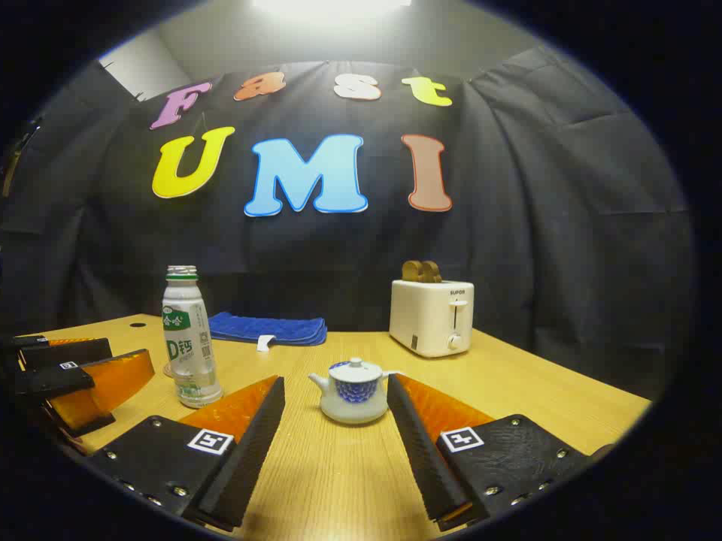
Are the camera and the spot at (x=495, y=220) more than 29 centimeters apart?
A: No
B: Yes
Answer: B
Tell me the distance from the camera to the spot at (x=453, y=173).
A: 183.1 centimeters
B: 295.3 centimeters
C: 70.4 centimeters
D: 113.6 centimeters
Answer: C
please estimate depth for the spot at (x=338, y=255)
A: 31.5 centimeters
B: 134.1 centimeters
C: 15.3 centimeters
D: 65.0 centimeters
Answer: D
So how far is the spot at (x=219, y=119) from the spot at (x=252, y=379)?
A: 99.6 centimeters
B: 234.7 centimeters
C: 152.9 centimeters
Answer: A
From where this photo was taken, how far away is the spot at (x=252, y=379)?
A: 30.8 centimeters
B: 107.7 centimeters
C: 57.6 centimeters
D: 16.5 centimeters
Answer: A
At what distance from the camera does the spot at (x=219, y=119) appear?
A: 62.4 centimeters
B: 120.4 centimeters
Answer: A
Range to the spot at (x=489, y=183)?
A: 66.3 centimeters
B: 134.7 centimeters
Answer: A
What's the depth to the spot at (x=423, y=359)?
A: 42.7 centimeters
B: 73.2 centimeters
Answer: A
